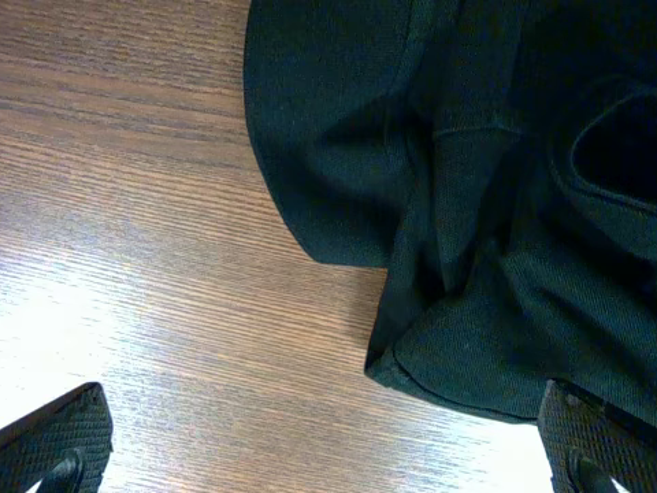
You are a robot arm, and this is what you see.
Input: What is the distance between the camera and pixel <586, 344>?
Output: about 0.157 metres
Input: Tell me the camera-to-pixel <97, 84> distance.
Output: about 0.185 metres
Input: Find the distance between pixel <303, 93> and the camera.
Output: about 0.162 metres
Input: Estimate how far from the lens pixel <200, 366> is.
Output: about 0.214 metres
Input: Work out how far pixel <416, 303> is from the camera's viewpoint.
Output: about 0.174 metres
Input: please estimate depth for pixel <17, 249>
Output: about 0.206 metres
